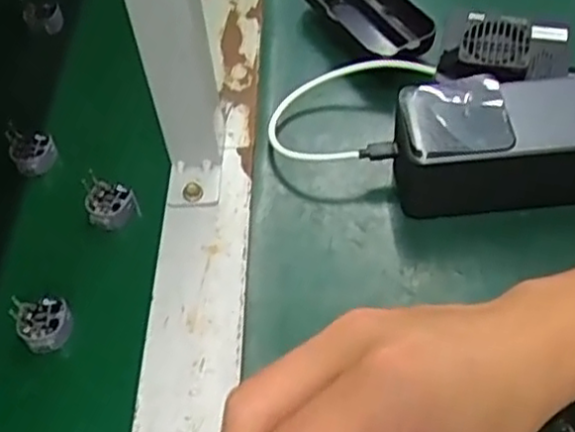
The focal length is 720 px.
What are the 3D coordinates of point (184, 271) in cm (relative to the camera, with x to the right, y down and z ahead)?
(-5.5, 3.0, 38.6)

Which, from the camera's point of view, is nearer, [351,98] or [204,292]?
[204,292]

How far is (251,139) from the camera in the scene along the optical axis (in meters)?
0.439

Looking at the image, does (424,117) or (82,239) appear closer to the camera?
(424,117)

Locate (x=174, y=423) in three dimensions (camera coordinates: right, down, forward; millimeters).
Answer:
(-53, 98, 341)

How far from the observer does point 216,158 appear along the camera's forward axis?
426 millimetres

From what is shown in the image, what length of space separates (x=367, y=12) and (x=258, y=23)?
7.7cm

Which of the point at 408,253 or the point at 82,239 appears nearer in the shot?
the point at 408,253

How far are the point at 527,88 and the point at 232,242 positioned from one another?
0.593ft

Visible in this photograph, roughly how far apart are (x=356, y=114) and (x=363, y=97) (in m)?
0.013

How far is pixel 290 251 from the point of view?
1.280 ft

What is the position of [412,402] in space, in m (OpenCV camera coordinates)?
(0.039, 0.058, 0.222)

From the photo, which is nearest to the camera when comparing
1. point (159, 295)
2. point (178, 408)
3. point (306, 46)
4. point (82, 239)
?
point (178, 408)

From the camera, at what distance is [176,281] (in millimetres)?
382

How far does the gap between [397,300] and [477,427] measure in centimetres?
14.1

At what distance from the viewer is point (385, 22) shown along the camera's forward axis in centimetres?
49.3

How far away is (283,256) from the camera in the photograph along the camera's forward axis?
389mm

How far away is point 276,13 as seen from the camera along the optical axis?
498 mm

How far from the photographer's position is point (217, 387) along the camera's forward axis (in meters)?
0.348

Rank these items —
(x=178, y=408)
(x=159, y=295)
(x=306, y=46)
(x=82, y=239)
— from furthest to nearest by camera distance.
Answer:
(x=306, y=46), (x=82, y=239), (x=159, y=295), (x=178, y=408)

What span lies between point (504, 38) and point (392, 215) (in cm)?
12.2

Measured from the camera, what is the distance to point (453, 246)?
39.4 cm
